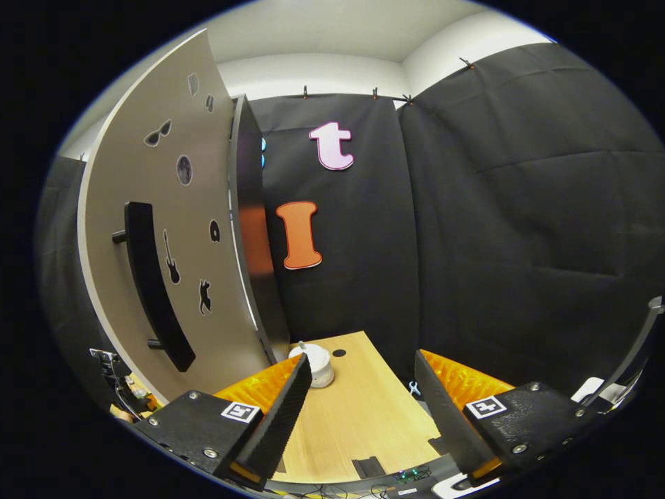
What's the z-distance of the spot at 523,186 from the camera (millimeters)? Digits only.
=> 414
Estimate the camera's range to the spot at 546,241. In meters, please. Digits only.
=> 0.373
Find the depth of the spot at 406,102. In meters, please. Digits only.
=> 0.829
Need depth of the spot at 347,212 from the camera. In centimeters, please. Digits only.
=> 85.1
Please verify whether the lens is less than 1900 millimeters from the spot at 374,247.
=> yes
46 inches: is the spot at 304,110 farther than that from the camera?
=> no
